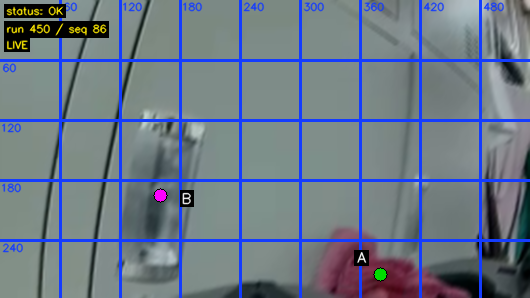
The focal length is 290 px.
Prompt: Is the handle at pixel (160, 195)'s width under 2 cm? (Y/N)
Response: N

